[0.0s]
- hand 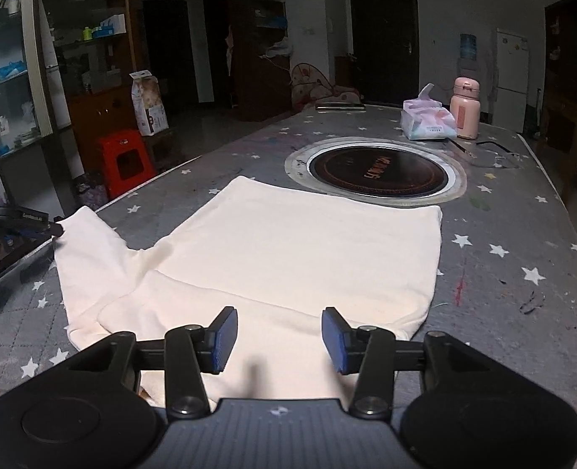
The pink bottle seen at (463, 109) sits 615 millimeters from the camera.
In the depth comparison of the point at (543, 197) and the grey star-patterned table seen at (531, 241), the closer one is the grey star-patterned table seen at (531, 241).
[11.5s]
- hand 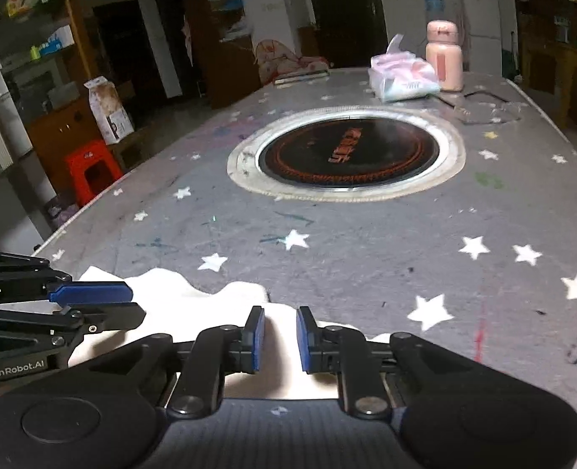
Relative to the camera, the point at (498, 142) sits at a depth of 332 millimeters.
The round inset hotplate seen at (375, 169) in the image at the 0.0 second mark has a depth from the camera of 500 millimeters.
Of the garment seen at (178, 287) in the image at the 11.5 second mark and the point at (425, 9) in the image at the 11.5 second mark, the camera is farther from the point at (425, 9) in the image at the 11.5 second mark.
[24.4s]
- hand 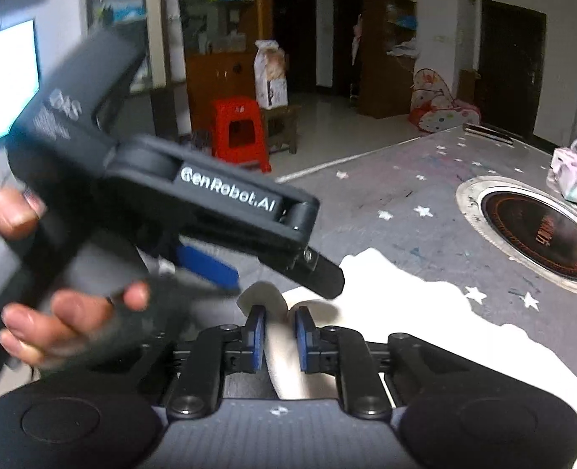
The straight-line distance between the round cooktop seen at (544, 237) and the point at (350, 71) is 4501 millimeters.
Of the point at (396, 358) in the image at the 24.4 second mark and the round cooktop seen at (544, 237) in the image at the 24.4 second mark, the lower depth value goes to the point at (396, 358) in the image at the 24.4 second mark.
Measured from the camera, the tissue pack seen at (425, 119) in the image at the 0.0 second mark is 604 millimeters away.
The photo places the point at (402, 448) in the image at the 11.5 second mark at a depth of 43 millimeters.
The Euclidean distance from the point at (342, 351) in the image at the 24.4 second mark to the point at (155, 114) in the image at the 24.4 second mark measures 1939 millimeters.
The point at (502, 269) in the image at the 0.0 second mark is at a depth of 264 millimeters.
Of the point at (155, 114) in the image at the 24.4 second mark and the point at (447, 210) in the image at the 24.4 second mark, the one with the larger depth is the point at (155, 114) in the image at the 24.4 second mark.
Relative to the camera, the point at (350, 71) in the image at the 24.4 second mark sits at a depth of 4097 millimeters.
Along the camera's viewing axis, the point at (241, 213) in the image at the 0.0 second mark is 372 millimeters out.
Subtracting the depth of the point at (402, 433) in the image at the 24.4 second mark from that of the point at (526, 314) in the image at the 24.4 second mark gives 179 millimeters.
